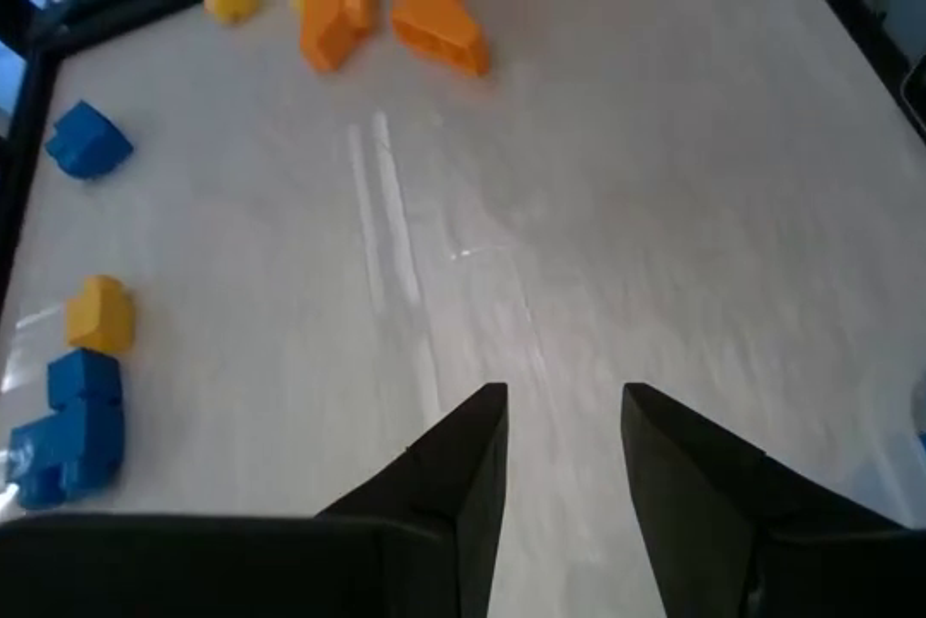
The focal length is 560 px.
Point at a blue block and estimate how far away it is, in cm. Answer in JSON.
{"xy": [83, 375], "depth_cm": 39.1}
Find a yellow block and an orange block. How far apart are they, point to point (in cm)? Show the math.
Yellow block: at (102, 308), depth ≈ 41.7 cm
Orange block: at (436, 28), depth ≈ 44.1 cm
Offset in the image plane ≈ 33.6 cm
Depth offset = 44.1 - 41.7 = 2.4 cm
Straight-line distance = √(offset in the image plane² + depth offset²) = √(33.6² + 2.4²) = 33.7 cm
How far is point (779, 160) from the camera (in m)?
0.355
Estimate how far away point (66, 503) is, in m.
0.387
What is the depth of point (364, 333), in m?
0.383
